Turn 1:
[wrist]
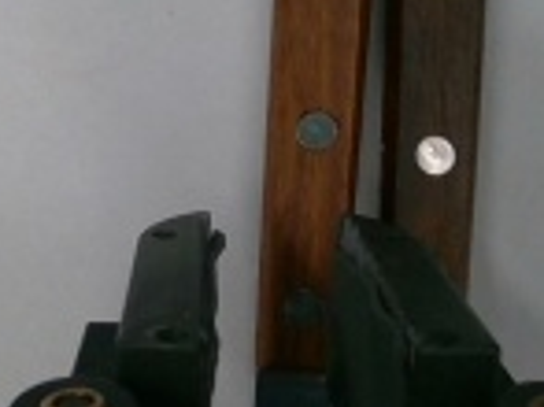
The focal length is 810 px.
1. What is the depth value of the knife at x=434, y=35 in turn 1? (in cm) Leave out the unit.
12.4
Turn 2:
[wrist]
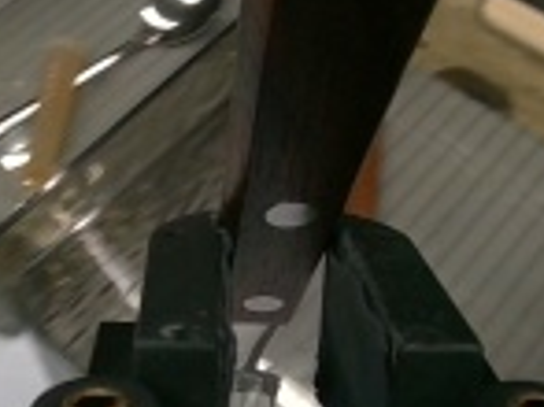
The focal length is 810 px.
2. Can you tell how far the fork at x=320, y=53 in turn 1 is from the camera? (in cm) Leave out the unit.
9.3
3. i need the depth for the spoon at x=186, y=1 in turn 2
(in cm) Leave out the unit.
40.6
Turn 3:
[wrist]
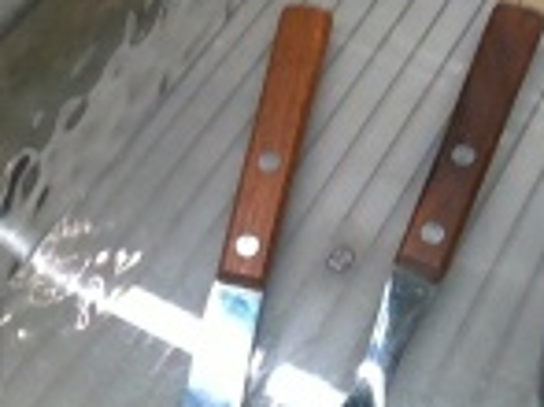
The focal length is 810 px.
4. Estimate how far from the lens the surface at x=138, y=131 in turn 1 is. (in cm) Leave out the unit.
13.1
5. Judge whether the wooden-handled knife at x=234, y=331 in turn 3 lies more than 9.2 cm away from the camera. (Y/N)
Y
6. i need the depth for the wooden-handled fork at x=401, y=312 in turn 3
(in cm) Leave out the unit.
21.3
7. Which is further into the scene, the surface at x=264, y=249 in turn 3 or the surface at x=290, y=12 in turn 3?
surface at x=290, y=12 in turn 3
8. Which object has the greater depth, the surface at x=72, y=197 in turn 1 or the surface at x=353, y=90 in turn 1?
surface at x=72, y=197 in turn 1
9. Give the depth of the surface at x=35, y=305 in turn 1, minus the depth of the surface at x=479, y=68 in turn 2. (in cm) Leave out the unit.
-28.3
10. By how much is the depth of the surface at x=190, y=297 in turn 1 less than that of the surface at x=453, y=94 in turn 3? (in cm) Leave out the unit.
17.2
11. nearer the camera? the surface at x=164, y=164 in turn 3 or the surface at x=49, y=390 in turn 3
surface at x=49, y=390 in turn 3
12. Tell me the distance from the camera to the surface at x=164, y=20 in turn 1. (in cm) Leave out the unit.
13.2
